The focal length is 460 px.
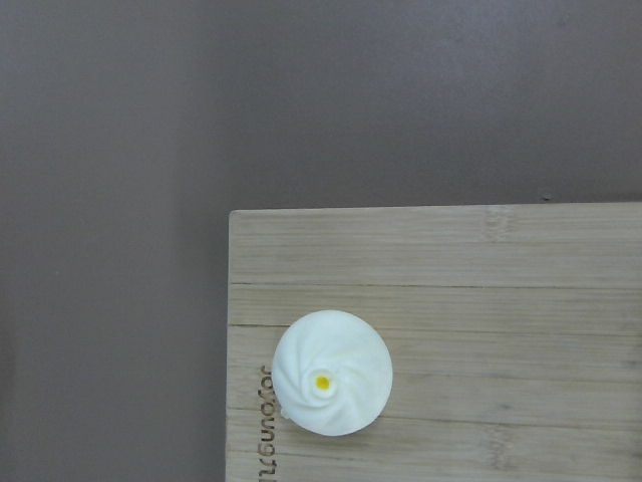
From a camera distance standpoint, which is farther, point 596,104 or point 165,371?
point 165,371

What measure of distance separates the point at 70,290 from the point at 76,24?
0.173 m

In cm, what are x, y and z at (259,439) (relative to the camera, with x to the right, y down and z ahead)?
(-3.5, 11.0, 25.4)

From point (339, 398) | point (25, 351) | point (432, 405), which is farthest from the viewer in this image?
point (25, 351)

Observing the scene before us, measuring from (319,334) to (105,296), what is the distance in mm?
150

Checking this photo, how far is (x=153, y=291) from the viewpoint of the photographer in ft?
0.932

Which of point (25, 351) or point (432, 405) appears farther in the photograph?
point (25, 351)

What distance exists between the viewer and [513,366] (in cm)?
23.4

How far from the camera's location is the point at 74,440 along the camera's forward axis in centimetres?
28.8

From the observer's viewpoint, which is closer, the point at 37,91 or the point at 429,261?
the point at 429,261

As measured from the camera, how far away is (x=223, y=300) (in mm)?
277

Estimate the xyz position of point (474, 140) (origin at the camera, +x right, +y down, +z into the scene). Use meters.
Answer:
(0.085, -0.055, 0.259)

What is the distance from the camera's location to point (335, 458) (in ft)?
0.810

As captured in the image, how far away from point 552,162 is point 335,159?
4.67 inches

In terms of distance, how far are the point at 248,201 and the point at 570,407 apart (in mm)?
204

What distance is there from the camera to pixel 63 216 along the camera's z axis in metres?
0.296

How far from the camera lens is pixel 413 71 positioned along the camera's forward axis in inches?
10.47

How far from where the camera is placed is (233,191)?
0.280 metres

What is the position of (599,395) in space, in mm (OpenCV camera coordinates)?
(136, 76, 227)

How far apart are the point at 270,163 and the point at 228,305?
0.087m

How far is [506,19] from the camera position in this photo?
259 mm

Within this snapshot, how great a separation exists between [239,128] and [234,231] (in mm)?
66

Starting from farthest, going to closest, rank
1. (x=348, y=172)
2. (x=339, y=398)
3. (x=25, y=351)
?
(x=25, y=351)
(x=348, y=172)
(x=339, y=398)
